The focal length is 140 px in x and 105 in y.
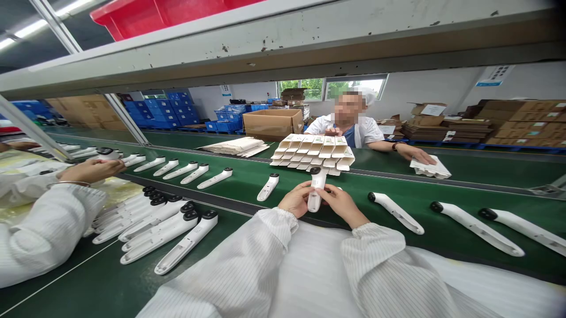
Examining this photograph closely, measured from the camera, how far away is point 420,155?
615 millimetres

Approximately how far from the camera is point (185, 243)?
11.94 inches

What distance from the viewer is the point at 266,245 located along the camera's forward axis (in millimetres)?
238

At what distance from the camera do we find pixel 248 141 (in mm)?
861

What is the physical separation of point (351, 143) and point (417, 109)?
3.128 m

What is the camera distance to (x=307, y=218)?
37.0cm

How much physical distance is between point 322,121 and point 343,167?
1.906 ft

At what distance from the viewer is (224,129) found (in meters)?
3.977

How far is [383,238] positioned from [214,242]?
35.7 cm

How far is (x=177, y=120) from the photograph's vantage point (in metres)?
4.634

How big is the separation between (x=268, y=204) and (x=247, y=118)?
2.979 ft

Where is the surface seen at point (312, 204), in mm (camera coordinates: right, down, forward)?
(65, 165, 356)

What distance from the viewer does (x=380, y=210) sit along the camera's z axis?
40.6 cm

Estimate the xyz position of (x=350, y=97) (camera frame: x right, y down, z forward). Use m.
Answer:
(0.379, -0.467, 0.825)

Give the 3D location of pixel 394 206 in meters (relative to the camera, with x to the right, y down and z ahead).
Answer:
(0.293, 0.182, 0.375)

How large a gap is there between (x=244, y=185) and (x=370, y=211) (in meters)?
0.430

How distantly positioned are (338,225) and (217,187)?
433mm

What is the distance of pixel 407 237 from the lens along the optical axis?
34.5 cm

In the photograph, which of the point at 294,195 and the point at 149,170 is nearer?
the point at 294,195
